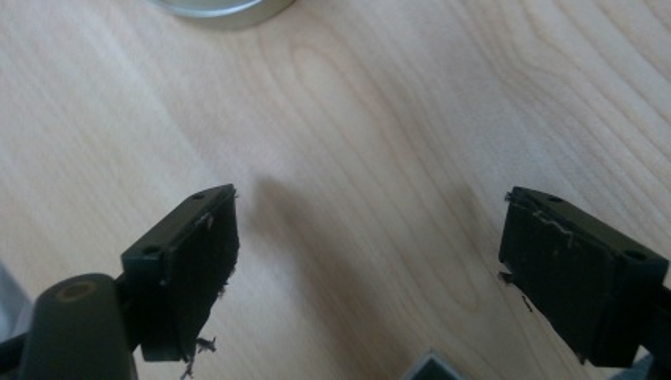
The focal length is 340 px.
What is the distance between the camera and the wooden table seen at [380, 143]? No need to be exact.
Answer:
11 centimeters.
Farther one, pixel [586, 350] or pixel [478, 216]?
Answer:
Pixel [478, 216].
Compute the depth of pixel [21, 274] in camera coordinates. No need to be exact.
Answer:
12 centimeters.
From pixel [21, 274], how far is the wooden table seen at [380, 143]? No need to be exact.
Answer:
14 centimeters.
